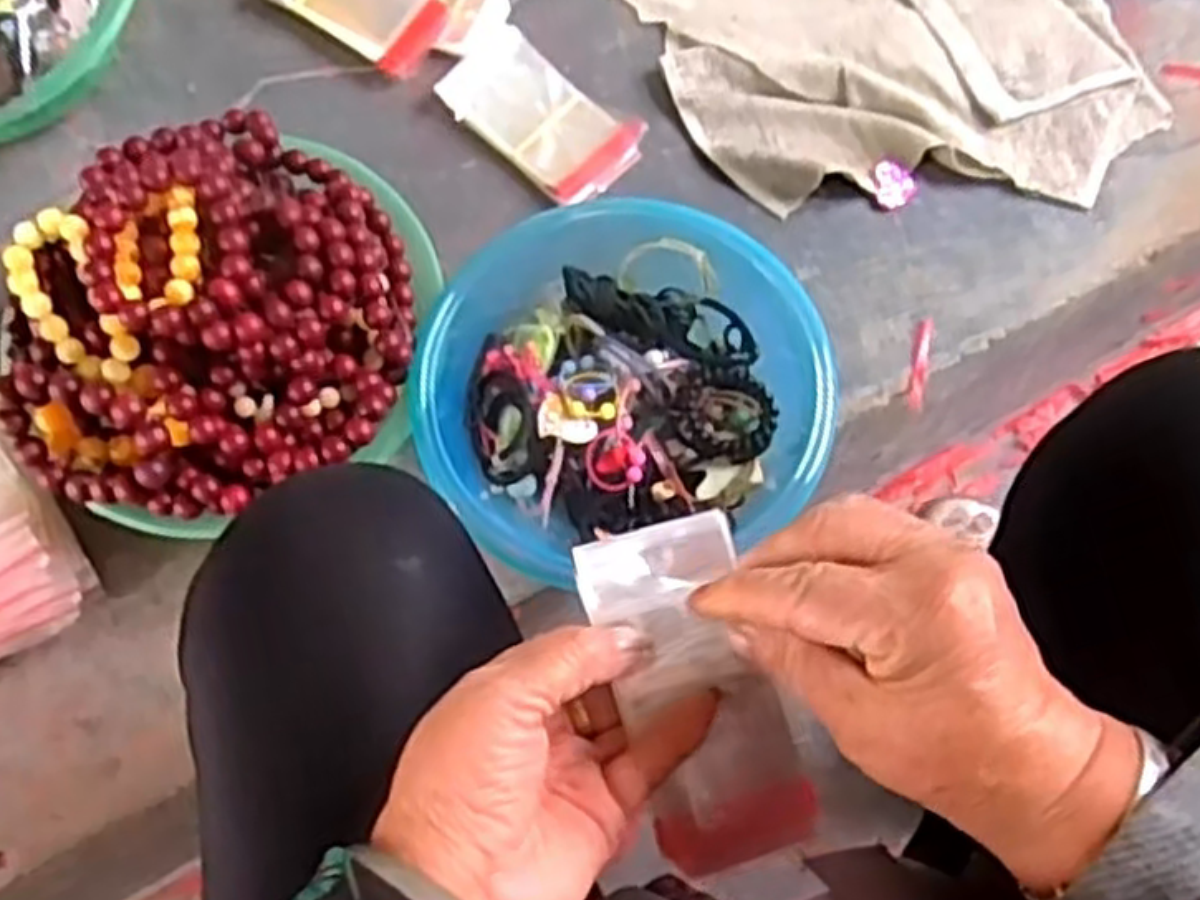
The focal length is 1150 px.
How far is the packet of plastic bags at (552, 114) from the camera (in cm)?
74.1
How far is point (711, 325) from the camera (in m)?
0.618
